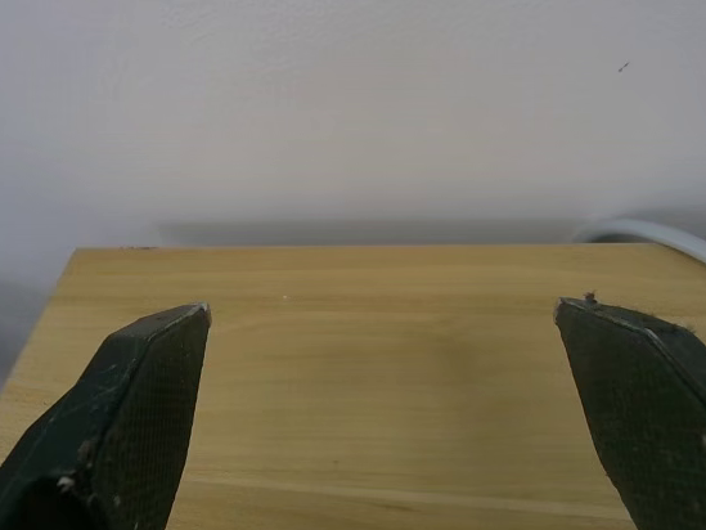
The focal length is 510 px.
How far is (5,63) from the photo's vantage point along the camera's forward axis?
0.212 m

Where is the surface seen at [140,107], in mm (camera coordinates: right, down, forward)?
(-93, -69, 220)

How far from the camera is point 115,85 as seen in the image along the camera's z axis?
0.213 m

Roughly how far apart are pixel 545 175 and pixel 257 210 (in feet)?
0.442

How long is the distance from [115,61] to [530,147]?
0.172 metres

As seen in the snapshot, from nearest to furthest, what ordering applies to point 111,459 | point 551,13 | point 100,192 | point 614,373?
point 111,459 → point 614,373 → point 551,13 → point 100,192

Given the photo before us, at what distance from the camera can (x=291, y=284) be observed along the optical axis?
240 millimetres

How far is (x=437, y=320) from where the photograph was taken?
20.8cm

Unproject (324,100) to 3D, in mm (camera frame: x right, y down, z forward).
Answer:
(-12, -66, 206)

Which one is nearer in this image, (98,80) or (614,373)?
(614,373)

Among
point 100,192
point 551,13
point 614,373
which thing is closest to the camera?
point 614,373

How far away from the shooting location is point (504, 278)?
0.734 ft

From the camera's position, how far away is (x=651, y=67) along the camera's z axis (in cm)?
17.8

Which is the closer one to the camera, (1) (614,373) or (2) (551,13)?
(1) (614,373)

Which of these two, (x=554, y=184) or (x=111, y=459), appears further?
(x=554, y=184)

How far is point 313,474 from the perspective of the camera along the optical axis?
16.5cm

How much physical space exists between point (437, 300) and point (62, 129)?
191 mm

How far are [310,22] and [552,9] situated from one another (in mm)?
82

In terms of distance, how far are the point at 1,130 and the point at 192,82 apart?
0.111m

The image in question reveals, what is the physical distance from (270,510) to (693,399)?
0.132 meters

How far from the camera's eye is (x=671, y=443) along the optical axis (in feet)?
0.222

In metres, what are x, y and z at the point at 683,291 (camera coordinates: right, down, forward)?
(0.133, 0.011, 0.206)

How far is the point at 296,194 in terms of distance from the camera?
243 mm
